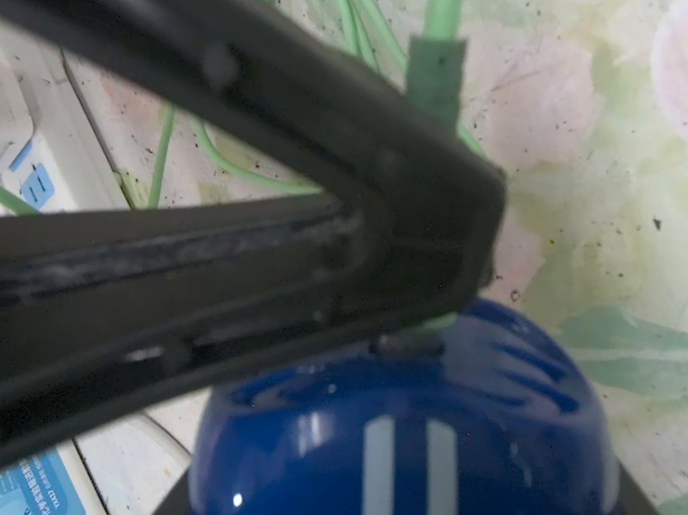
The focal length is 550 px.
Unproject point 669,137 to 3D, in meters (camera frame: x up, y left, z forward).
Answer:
(0.029, -0.085, 0.132)

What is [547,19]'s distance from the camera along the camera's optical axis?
0.14 metres

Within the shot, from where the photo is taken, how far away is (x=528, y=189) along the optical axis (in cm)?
16.2

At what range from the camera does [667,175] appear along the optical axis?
136 mm

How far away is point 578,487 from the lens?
0.214ft

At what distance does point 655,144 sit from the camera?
13.5 centimetres

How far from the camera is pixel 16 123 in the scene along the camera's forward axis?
27.4 cm

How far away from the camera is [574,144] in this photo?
5.84 inches

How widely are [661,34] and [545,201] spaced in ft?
0.18

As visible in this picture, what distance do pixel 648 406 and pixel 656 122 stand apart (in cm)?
8.1

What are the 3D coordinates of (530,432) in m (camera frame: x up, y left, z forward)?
(-0.018, -0.021, 0.064)

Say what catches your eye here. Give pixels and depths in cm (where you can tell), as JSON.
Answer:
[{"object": "white power strip", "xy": [37, 151], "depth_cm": 28.3}, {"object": "electric shaver", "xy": [404, 507]}]

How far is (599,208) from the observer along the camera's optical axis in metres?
0.15
